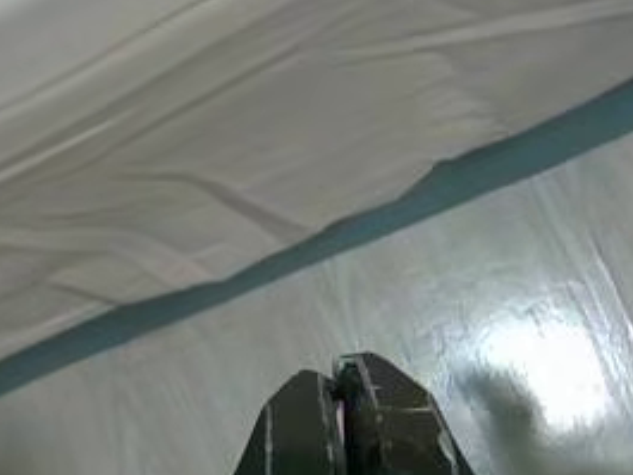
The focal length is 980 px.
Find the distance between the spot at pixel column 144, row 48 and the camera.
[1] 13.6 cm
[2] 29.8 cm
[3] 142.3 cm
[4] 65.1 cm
2
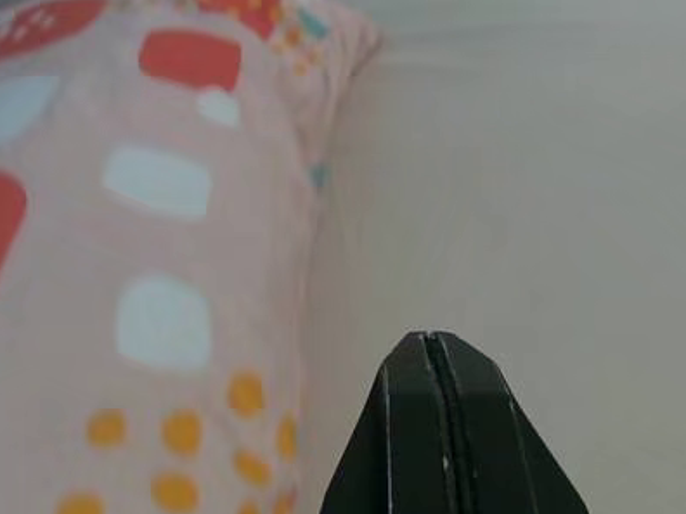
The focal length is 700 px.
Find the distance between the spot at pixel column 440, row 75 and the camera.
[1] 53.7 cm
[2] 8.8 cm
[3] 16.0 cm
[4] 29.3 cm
1
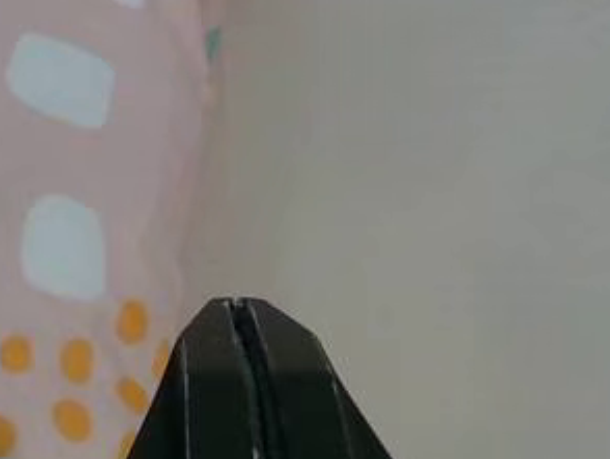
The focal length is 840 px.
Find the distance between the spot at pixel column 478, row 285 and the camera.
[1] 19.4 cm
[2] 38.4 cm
2
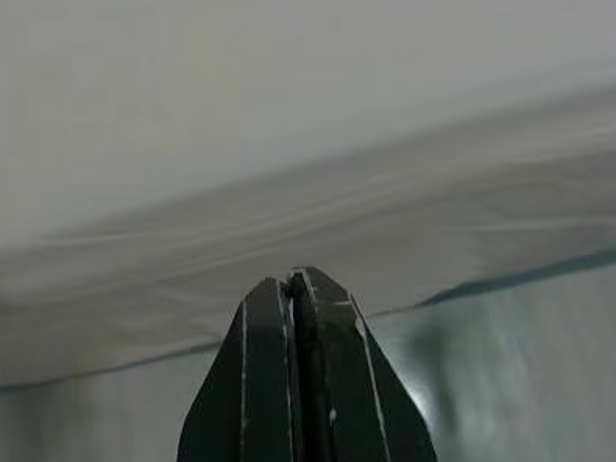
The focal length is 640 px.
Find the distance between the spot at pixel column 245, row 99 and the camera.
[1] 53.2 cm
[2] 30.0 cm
2
